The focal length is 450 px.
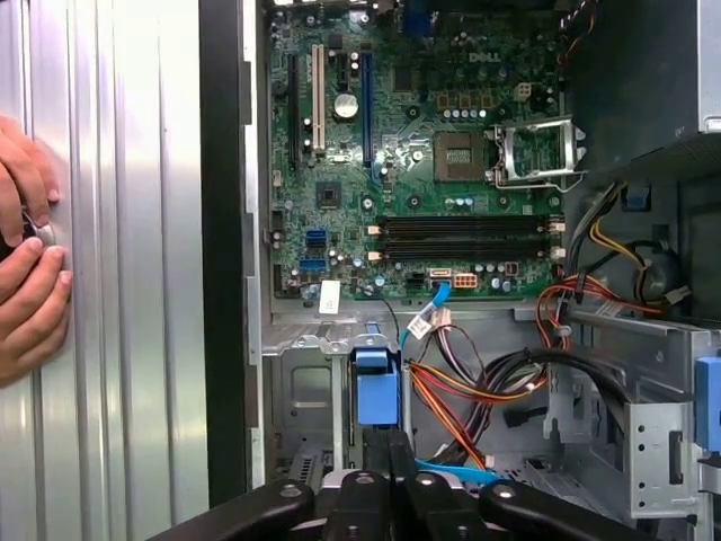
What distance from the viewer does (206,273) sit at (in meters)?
0.217

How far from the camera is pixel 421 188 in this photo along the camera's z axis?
1.224 feet

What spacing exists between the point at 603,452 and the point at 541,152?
0.780 feet

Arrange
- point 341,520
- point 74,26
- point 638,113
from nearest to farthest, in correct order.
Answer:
point 341,520
point 638,113
point 74,26

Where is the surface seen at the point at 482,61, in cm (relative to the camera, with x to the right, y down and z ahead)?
(10.3, -18.1, 37.2)

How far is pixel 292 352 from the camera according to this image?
389 mm

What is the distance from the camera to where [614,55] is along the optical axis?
0.306m

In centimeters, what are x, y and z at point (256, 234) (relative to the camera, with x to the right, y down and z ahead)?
(-5.2, -2.1, 22.3)

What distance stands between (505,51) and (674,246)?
0.729 ft

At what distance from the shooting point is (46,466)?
0.391 metres

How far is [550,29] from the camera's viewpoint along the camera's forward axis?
1.216ft

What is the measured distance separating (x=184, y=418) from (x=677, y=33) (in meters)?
0.449

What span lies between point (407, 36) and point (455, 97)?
0.065m

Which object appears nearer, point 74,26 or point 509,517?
point 509,517

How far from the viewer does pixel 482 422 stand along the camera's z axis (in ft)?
1.070

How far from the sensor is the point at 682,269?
0.378m

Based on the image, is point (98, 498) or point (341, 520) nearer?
point (341, 520)

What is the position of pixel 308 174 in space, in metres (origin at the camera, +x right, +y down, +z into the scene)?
(-0.044, -0.085, 0.372)

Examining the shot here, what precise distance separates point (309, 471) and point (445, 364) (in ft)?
0.459

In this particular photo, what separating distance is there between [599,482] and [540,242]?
0.612 ft

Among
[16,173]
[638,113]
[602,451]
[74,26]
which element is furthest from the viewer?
[74,26]

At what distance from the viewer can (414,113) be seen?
37.2 centimetres

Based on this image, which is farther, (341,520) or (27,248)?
(27,248)
